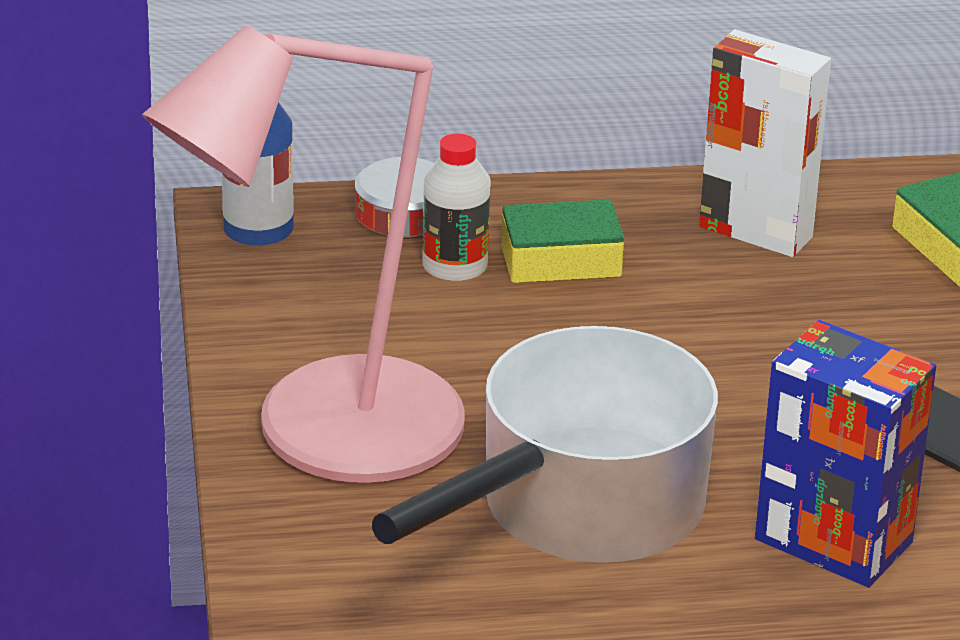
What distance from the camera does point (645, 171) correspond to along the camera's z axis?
2668 millimetres

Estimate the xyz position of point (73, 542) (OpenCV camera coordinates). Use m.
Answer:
(-0.446, 0.244, 3.321)

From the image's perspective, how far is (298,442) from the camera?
90.11 inches

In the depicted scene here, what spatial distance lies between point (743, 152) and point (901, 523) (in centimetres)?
44.7

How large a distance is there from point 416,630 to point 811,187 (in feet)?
2.018

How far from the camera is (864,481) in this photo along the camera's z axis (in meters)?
2.145

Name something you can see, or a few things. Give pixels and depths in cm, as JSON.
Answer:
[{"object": "pot", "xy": [589, 416], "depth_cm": 233.2}, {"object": "sponge", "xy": [562, 241], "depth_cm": 249.4}]

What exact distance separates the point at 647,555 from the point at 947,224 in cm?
48.7

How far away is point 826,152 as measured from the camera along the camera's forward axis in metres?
3.019

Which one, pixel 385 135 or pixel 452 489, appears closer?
pixel 452 489

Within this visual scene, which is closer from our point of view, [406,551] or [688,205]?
[406,551]

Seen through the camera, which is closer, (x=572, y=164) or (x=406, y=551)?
(x=406, y=551)

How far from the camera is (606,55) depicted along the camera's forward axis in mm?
2925

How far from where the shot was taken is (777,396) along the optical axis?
2156 mm

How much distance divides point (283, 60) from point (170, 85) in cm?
83.5

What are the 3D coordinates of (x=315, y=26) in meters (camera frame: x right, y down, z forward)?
(-0.156, -0.278, 2.867)

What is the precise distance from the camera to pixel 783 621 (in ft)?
7.072

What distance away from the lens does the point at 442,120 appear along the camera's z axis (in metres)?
2.942
